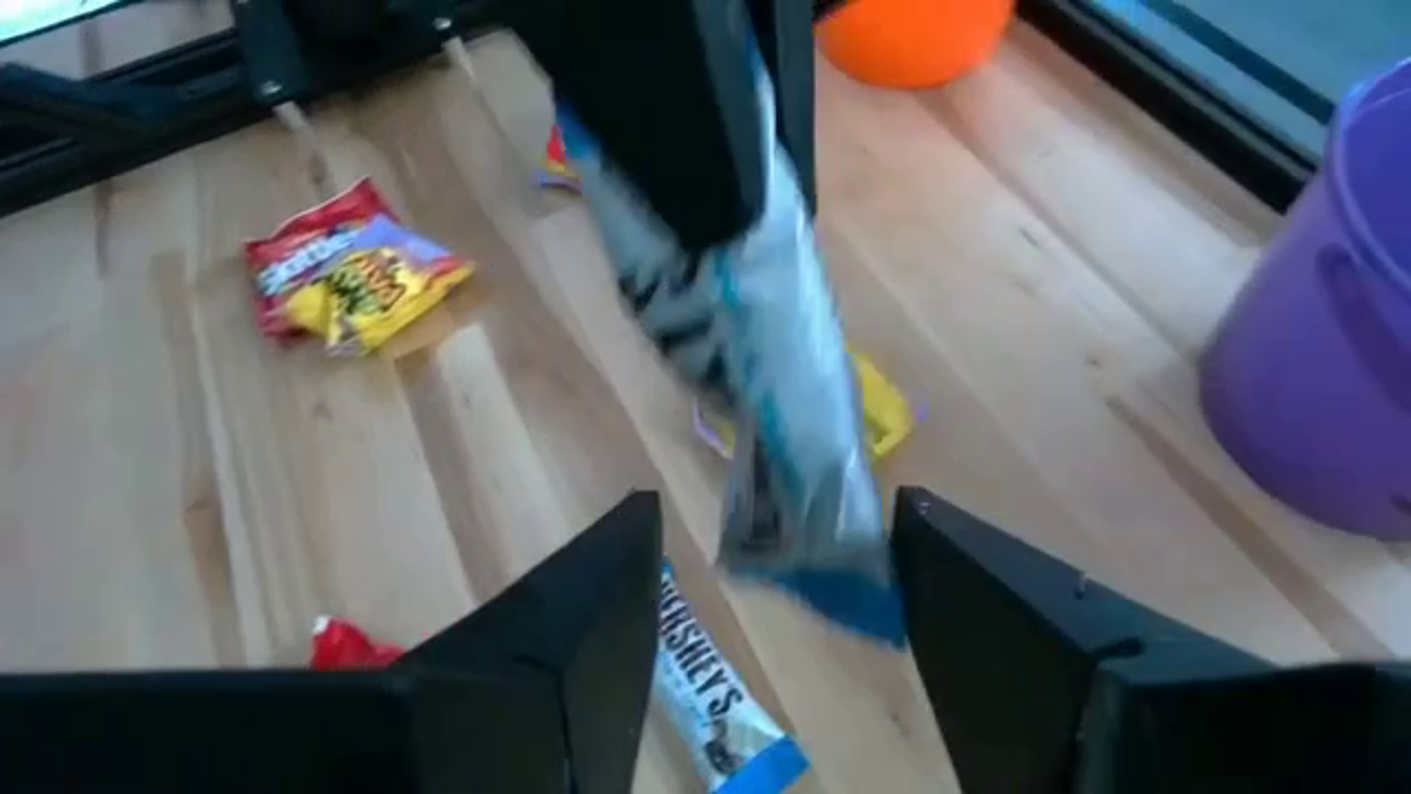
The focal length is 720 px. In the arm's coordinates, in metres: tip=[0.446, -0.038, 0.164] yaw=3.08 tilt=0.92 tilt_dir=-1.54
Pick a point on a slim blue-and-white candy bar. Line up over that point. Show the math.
Slim blue-and-white candy bar: at (785, 420)
Where the gripper would land: (789, 519)
Offset right in the picture ≈ 0.001 m
Offset up in the picture ≈ 0.007 m
Picture right, in the arm's axes = (cos(yaw), sin(yaw)) = (cos(3.08), sin(3.08)) = (-0.998, 0.062)
Picture up, in the arm's axes = (-sin(yaw), cos(yaw)) = (-0.062, -0.998)
Move = offset right × picture right + offset up × picture up = 0.001 × (-0.998, 0.062) + 0.007 × (-0.062, -0.998) = (-0.001, -0.007) m
Goal = tip + move = (0.446, -0.038) + (-0.001, -0.007) = (0.445, -0.045) m
Distance to move = √((-0.001)² + (-0.007)²) = 0.007 m
Lined up before moving (within 0.02 m)? 0.007 < 0.02, so yes
